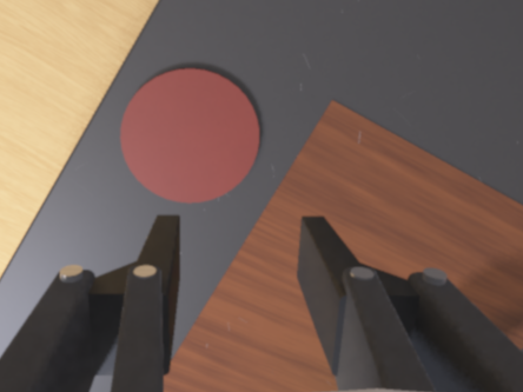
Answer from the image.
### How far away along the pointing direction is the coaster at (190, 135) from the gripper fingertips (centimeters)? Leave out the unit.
21.7

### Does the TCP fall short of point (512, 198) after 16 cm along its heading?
Yep

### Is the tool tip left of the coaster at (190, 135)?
Nope

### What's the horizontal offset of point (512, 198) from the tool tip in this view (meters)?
right by 0.240

